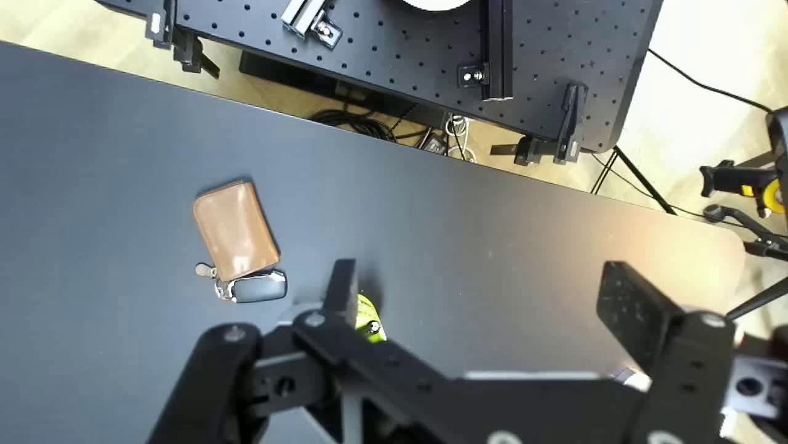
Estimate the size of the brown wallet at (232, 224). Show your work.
True size ≈ 11.4 cm
Opposite edges: (218, 188), (251, 273)
Apparent size = √((251 - 218)² + (273 - 188)²) = 91 px
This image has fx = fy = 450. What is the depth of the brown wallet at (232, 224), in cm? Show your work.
Distance = focal length · true size / apparent size = 450 · 11.4 / 91 = 56.4 cm
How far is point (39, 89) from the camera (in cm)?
52.5
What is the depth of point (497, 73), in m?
0.554
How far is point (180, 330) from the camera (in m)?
0.603
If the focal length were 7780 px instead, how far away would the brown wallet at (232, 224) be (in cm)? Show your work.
Distance = focal length · true size / apparent size = 7780 · 11.4 / 91 = 974.6 cm
